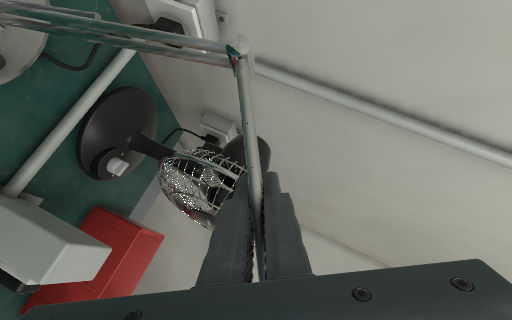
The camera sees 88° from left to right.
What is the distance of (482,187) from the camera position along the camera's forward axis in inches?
19.13

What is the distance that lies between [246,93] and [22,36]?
283 mm

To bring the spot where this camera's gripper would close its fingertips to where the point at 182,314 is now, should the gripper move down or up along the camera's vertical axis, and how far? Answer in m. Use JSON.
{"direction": "down", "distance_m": 0.018}

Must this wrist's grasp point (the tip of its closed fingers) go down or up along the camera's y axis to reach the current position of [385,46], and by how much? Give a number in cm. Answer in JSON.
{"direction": "up", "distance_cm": 16.3}

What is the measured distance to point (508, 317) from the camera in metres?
0.05

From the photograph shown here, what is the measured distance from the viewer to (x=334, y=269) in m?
1.40

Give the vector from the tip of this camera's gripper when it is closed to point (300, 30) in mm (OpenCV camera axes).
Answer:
(59, -201, 158)

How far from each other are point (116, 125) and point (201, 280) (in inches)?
19.14

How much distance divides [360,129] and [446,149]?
140 mm

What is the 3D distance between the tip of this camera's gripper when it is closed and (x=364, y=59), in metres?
0.26

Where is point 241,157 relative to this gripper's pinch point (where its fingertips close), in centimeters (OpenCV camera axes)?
(-2.9, -2.6, 28.0)

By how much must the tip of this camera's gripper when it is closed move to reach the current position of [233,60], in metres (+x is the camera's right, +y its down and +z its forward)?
(-0.018, -0.090, -0.025)

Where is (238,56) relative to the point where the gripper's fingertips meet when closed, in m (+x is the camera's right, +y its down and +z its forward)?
(-0.014, -0.092, -0.027)

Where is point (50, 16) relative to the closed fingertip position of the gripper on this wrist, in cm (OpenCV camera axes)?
(-15.9, -13.1, -0.6)

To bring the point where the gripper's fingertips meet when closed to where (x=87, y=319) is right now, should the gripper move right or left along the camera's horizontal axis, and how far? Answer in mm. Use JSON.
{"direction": "left", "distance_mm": 47}

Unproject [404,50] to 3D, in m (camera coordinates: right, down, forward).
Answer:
(0.182, -0.134, 0.323)

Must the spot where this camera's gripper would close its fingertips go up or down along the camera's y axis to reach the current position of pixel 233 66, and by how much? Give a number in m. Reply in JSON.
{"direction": "up", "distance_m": 0.089}

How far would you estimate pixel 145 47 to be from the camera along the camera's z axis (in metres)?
0.21

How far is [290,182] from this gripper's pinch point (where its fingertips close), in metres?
0.75

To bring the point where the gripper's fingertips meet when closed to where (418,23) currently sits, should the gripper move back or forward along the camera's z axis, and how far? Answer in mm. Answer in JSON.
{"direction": "forward", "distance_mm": 82}
